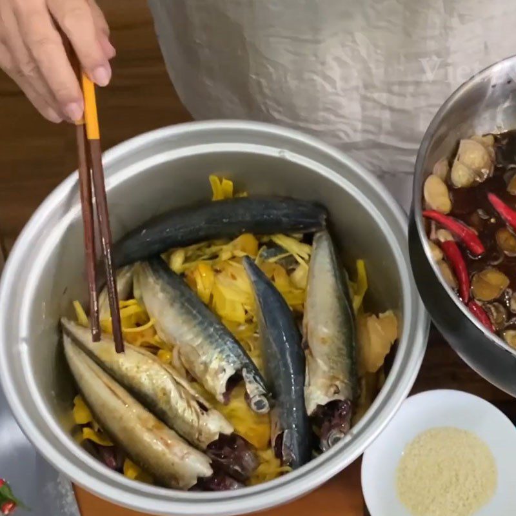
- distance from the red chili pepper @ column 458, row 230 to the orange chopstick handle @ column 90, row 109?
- 214 mm
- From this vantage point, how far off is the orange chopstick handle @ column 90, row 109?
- 627 mm
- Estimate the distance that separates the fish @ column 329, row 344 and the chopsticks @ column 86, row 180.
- 175 mm
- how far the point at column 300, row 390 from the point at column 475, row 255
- 137 mm
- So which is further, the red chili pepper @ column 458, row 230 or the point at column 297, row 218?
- the point at column 297, row 218
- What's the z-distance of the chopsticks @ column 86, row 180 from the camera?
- 655 mm
